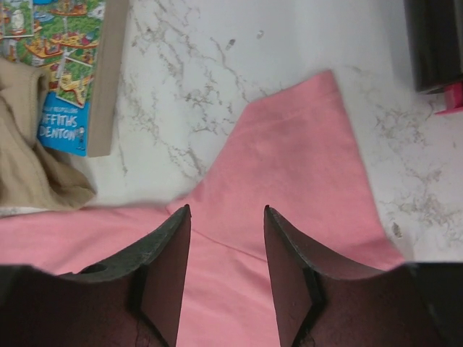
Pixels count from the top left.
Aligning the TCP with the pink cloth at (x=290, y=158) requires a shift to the right.
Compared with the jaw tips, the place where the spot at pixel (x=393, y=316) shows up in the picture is lower.
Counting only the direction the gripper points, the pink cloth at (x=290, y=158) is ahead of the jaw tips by 0.080 metres.
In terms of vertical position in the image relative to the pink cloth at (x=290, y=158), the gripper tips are further down.
